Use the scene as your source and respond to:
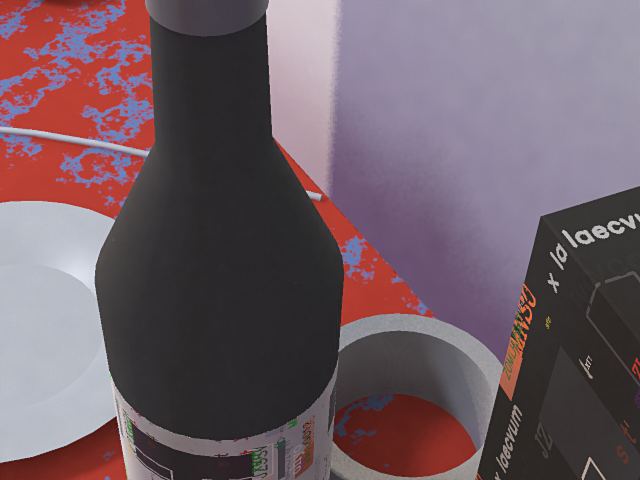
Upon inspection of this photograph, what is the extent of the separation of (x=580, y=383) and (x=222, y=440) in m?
0.111

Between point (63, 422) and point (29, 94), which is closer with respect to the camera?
point (63, 422)

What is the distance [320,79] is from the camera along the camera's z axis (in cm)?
122.2

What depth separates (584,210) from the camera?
0.343m

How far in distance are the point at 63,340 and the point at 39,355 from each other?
1.4 cm

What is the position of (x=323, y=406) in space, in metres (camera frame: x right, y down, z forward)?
(0.001, 0.054, 0.365)

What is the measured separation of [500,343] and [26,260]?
2.039ft

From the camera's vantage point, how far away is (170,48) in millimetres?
270

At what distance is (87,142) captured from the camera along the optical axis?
655 millimetres

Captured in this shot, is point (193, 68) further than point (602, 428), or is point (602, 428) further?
point (602, 428)

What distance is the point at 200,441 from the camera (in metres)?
0.346

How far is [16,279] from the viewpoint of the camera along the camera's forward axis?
580mm

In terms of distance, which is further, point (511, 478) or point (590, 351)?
point (511, 478)

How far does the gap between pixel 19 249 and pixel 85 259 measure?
0.036 m

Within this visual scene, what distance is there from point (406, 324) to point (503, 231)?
532 millimetres

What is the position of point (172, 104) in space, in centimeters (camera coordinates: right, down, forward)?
(-3.7, -3.4, 28.2)

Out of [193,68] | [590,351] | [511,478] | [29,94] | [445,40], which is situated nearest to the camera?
[193,68]

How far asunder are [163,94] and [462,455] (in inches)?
11.53

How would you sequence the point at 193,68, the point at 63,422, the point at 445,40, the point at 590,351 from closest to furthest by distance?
the point at 193,68 < the point at 590,351 < the point at 63,422 < the point at 445,40

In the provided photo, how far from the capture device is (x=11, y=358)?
0.545 m

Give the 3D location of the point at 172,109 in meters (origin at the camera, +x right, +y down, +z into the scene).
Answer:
(-0.037, -0.033, 0.284)

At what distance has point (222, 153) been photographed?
29.0cm

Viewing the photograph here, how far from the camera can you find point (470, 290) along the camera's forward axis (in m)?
1.118
